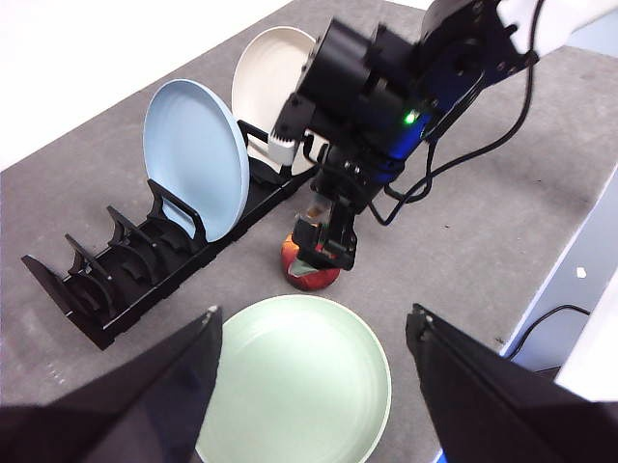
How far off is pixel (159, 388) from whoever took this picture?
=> 89mm
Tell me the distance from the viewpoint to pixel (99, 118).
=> 835mm
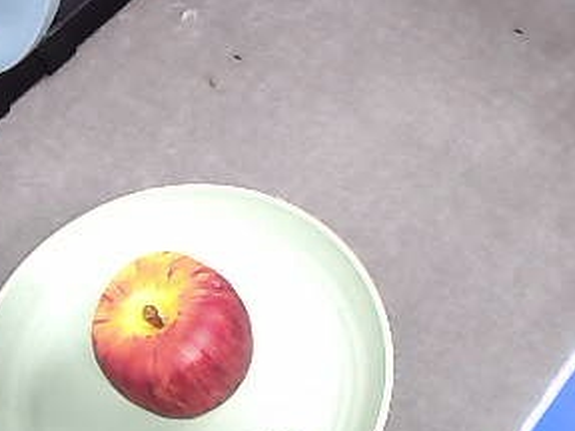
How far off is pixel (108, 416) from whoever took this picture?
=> 436mm
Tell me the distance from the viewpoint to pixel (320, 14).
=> 574mm
